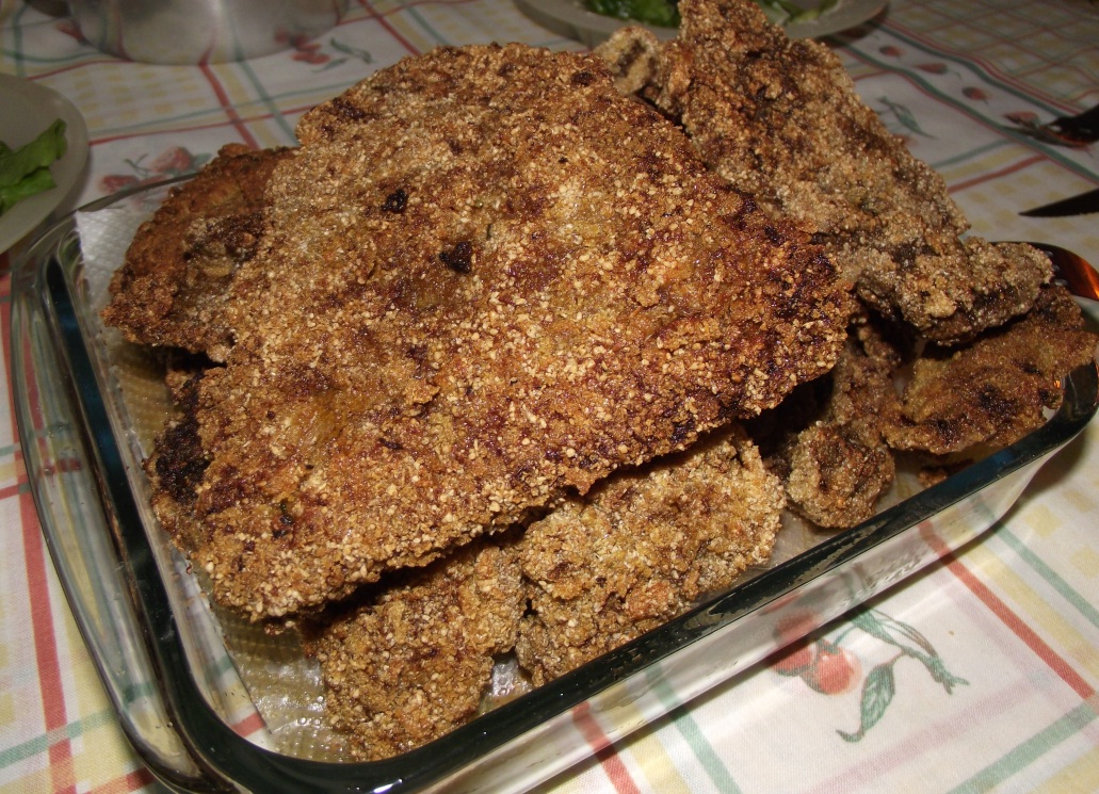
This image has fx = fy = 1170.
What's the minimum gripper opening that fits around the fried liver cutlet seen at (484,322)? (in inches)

Approximately 6.7 in.

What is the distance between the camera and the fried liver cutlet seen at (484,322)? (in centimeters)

Estimated at 32.5 cm.

